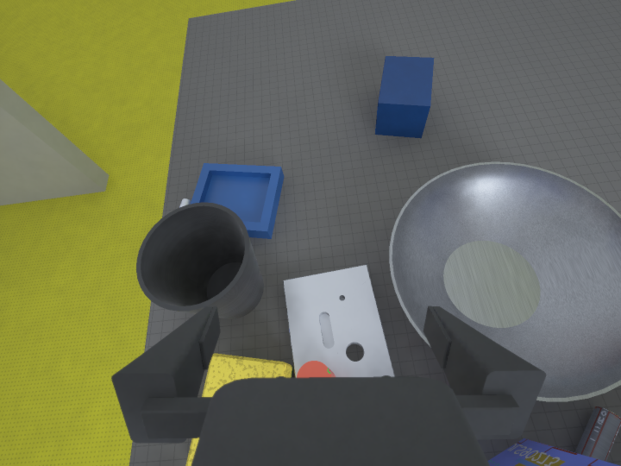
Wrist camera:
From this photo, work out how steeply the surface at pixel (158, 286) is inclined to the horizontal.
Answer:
~82 degrees.
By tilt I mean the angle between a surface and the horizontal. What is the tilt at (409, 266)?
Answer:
~42 degrees.
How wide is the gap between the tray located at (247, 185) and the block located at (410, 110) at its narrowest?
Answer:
~11 cm.
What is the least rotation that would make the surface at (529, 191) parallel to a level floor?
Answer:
~49 degrees.
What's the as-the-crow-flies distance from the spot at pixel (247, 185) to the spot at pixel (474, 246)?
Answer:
~22 cm.
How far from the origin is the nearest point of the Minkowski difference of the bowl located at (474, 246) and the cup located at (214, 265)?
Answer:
~10 cm.
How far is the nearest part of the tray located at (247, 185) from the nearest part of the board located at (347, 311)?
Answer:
~5 cm.
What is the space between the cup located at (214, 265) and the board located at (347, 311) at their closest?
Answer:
~2 cm.
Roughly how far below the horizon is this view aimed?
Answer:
~64 degrees.
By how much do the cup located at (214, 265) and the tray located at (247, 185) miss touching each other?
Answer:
~2 cm.
